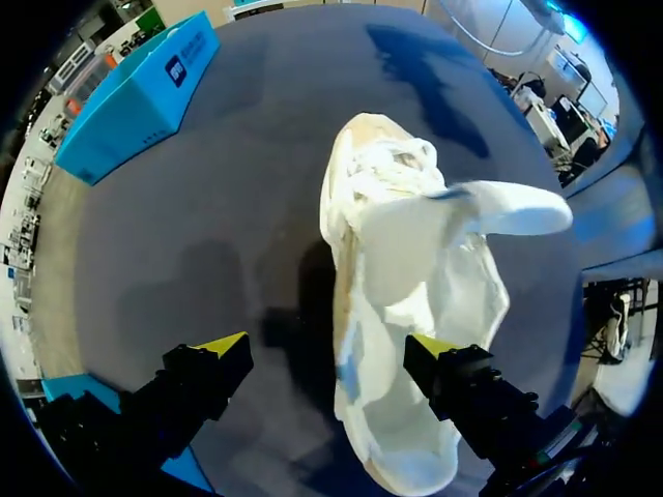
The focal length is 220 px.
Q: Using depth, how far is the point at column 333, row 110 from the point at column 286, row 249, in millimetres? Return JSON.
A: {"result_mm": 185}
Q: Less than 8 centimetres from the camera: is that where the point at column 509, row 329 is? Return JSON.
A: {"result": false}
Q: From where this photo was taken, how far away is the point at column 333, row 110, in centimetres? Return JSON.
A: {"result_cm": 23.4}
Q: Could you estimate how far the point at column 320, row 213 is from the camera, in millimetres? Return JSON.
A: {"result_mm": 188}
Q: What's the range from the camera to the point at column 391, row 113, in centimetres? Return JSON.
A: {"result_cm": 23.1}
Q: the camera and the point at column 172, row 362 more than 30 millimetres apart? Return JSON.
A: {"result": true}
